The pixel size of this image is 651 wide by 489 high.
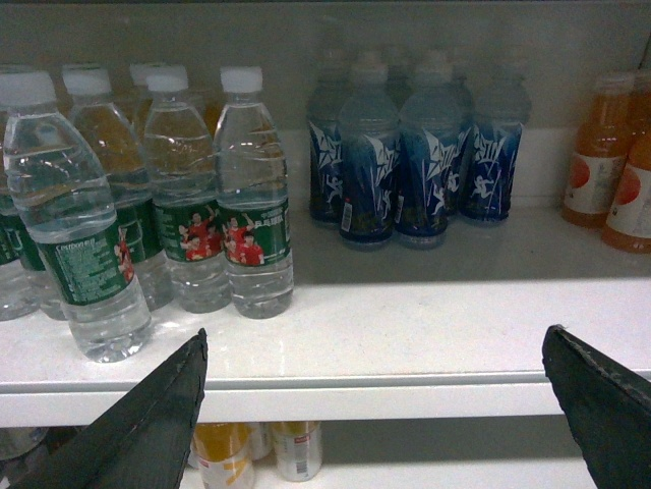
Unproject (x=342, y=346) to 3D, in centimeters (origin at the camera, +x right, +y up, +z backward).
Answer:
(0.9, -8.4, -36.5)

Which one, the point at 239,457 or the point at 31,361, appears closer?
the point at 31,361

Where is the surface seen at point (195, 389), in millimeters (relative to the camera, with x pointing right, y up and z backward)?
(-31, -31, -92)

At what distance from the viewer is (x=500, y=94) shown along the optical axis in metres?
0.497

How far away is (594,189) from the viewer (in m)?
0.539

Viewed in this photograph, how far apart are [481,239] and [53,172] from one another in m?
0.475

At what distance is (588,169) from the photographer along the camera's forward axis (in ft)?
1.745

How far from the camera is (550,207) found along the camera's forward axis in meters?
0.630

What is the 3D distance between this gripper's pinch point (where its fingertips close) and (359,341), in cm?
27.5

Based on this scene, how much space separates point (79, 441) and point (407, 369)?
11.79 inches

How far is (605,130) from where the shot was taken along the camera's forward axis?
0.509 meters

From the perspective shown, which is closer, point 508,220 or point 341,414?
point 341,414

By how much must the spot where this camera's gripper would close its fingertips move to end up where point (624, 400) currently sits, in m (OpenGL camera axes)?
(0.045, -0.004, 0.027)

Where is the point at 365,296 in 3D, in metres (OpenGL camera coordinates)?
(0.035, -0.046, -0.432)

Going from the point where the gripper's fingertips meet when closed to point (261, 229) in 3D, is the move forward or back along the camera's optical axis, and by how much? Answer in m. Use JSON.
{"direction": "forward", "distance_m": 0.247}

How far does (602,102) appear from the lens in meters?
0.499

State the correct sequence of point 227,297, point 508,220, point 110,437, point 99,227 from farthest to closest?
1. point 508,220
2. point 227,297
3. point 99,227
4. point 110,437

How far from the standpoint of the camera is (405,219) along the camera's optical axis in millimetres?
514

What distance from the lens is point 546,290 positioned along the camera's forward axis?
44.0 cm

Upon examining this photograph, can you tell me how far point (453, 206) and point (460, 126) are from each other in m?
0.132

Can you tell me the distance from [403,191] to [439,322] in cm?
18.0

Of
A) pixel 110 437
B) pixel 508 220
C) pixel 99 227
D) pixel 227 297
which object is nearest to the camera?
pixel 110 437

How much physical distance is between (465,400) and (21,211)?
361 mm

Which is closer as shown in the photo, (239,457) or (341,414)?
(341,414)

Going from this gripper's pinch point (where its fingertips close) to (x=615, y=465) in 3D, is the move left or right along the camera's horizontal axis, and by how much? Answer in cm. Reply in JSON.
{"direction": "right", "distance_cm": 4.6}

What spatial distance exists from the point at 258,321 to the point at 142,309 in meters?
0.105

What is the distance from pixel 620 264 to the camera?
0.485 meters
